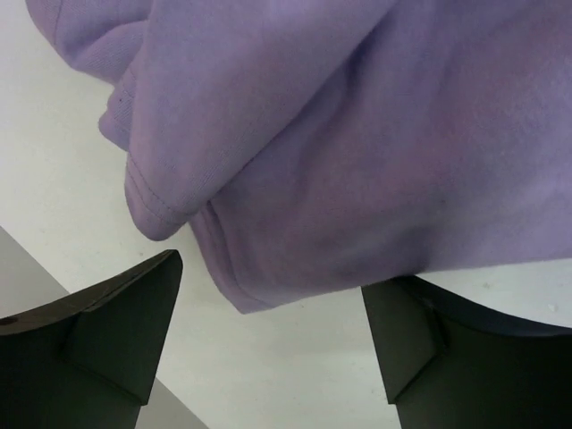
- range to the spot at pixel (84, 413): 3.2 inches.
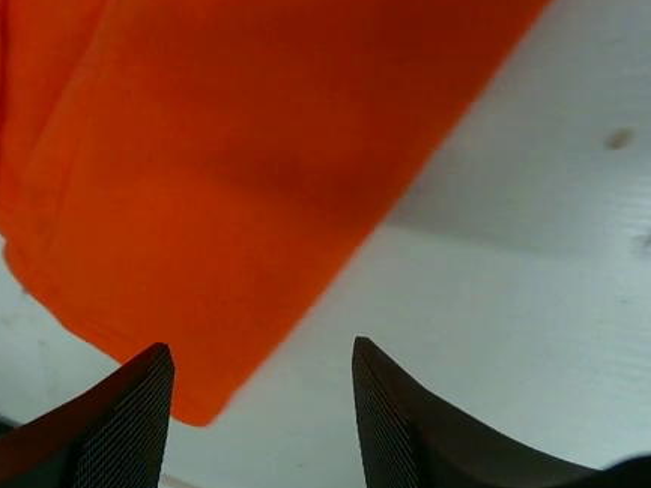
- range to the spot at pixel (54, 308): 10.0 inches.
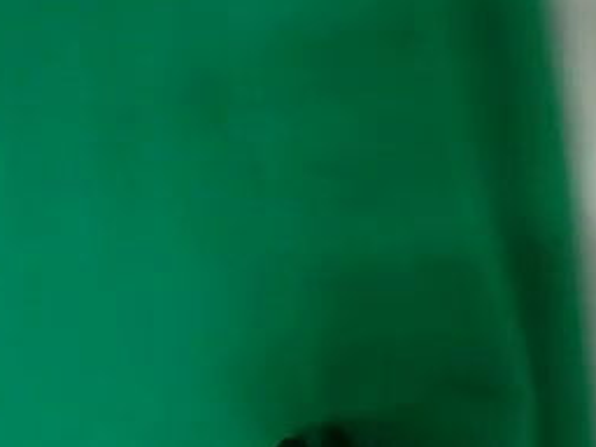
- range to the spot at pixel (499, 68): 4.7 inches.
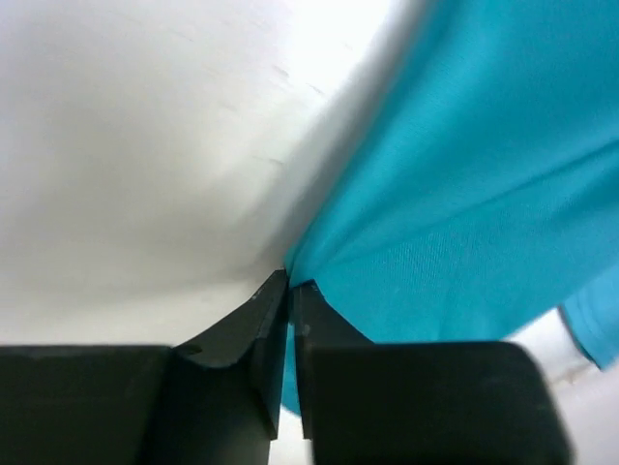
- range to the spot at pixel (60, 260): 5.1 inches.
